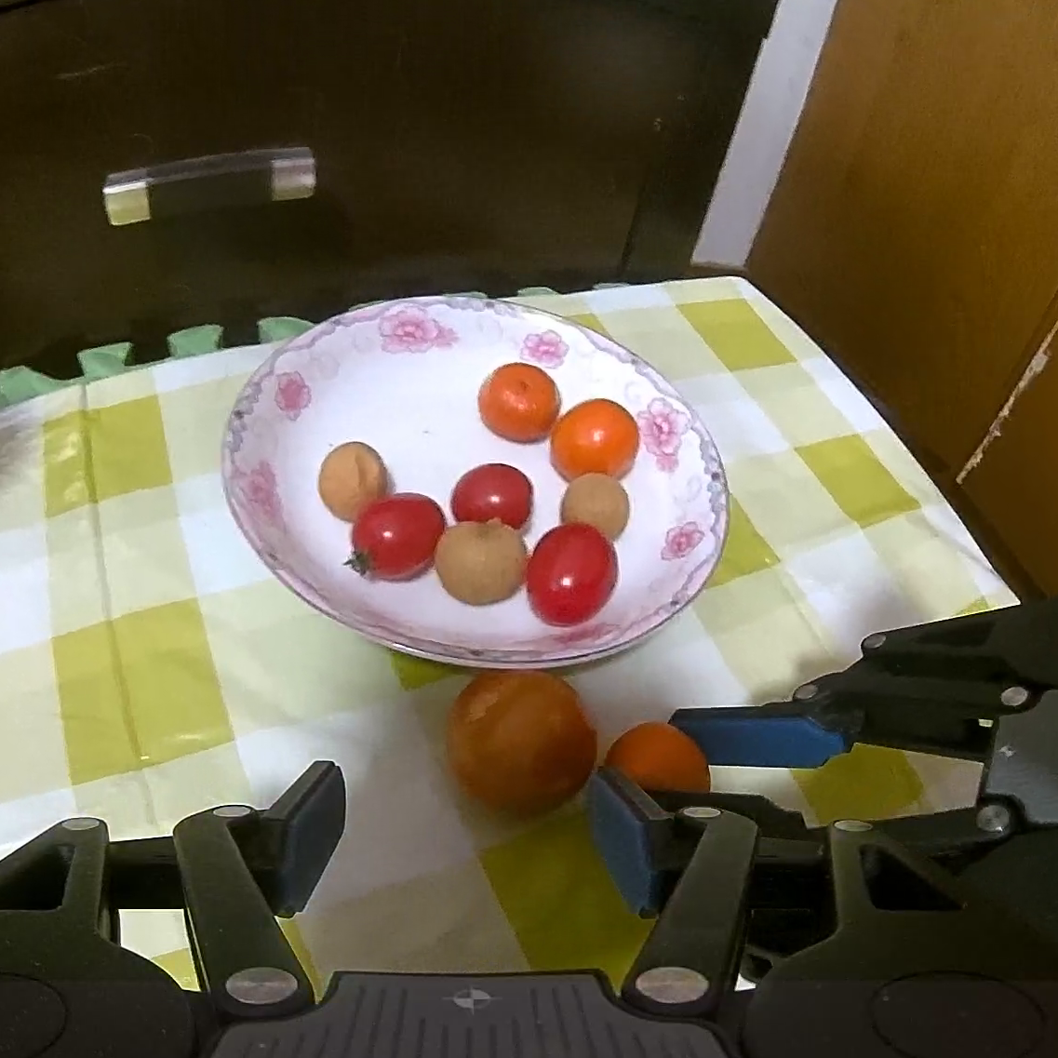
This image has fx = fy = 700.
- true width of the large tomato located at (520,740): 0.043 metres
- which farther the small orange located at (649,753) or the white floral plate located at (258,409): the white floral plate
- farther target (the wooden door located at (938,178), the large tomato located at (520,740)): the wooden door
